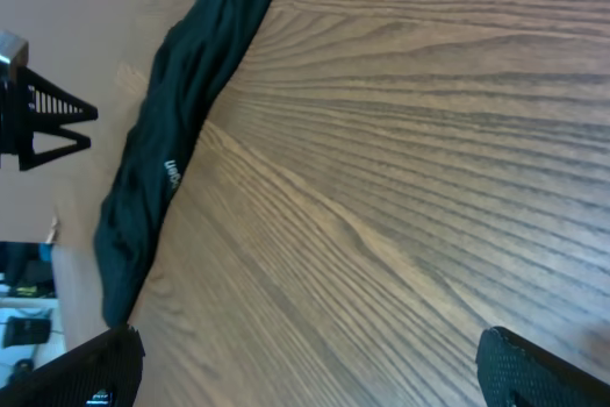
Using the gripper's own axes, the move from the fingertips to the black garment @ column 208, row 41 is 4.2 in to the left, 2.6 in up and 13.8 in forward.
